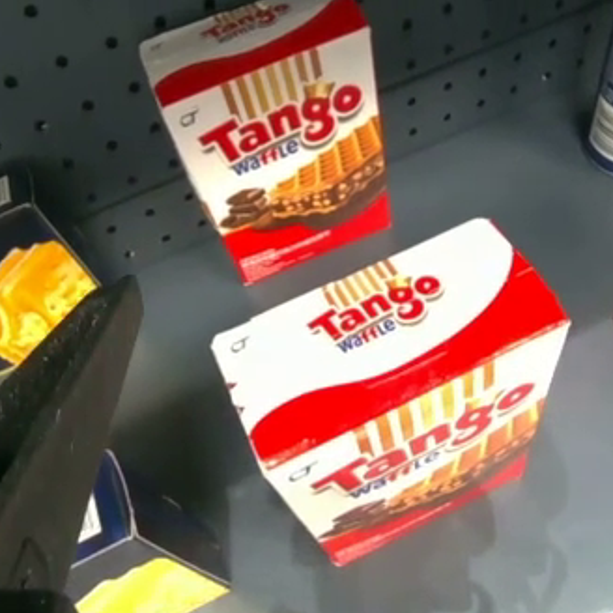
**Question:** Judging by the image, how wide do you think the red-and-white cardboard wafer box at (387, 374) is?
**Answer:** 3.8 in

